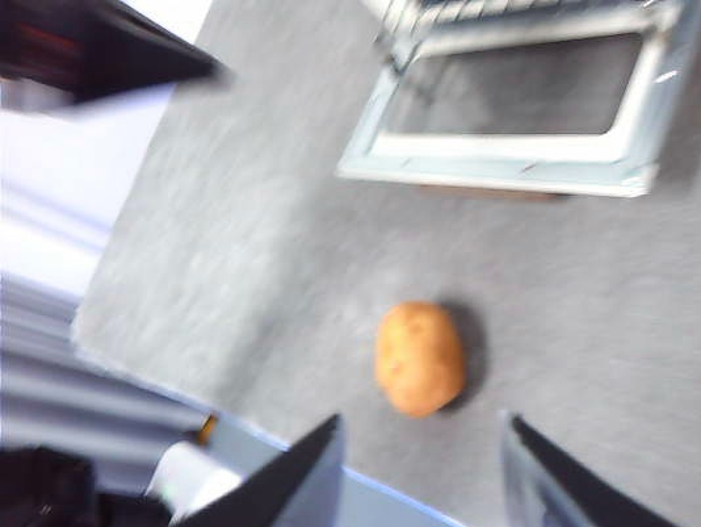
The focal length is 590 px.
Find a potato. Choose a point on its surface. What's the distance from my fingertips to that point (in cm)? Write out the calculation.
Where the fingertips would meet: at (430, 427), depth ≈ 13.4 cm
Potato: at (422, 371), depth ≈ 41.3 cm
Forward = object depth - fingertip depth = 41.3 - 13.4 = 27.9 cm
Right of the fingertips ≈ -0.6 cm
Down from the fingertips ≈ 1.5 cm
Total distance = √(forward² + right² + down²) = √(27.9² + (-0.6)² + 1.5²) = 27.9 cm
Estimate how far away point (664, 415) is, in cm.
35.9
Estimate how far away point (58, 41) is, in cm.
21.7
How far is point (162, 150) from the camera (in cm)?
88.6
